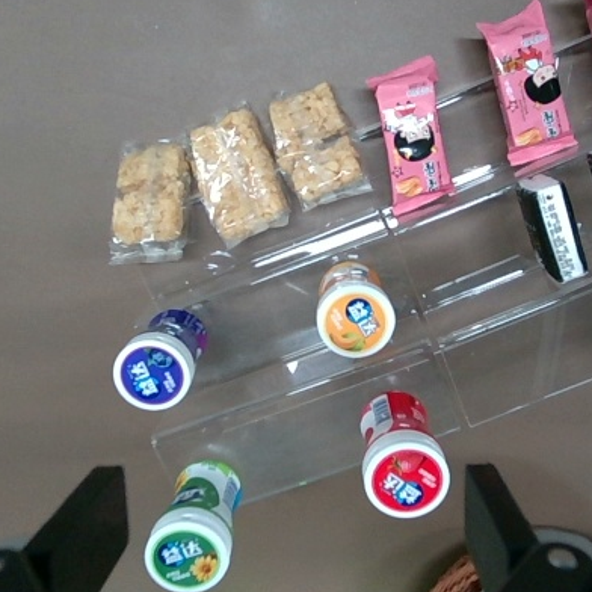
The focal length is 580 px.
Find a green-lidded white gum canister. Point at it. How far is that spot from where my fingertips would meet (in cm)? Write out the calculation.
Where the fingertips would meet: at (300, 471), depth ≈ 15.5 cm
Green-lidded white gum canister: at (191, 541), depth ≈ 37.5 cm
Forward = object depth - fingertip depth = 37.5 - 15.5 = 22.0 cm
Right of the fingertips ≈ -8.5 cm
Down from the fingertips ≈ 12.2 cm
Distance = sqrt(forward^2 + right^2 + down^2) = sqrt(22.0^2 + (-8.5)^2 + 12.2^2) = 26.6 cm
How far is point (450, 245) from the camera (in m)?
0.570
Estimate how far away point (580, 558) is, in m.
0.095
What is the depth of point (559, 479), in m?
0.626
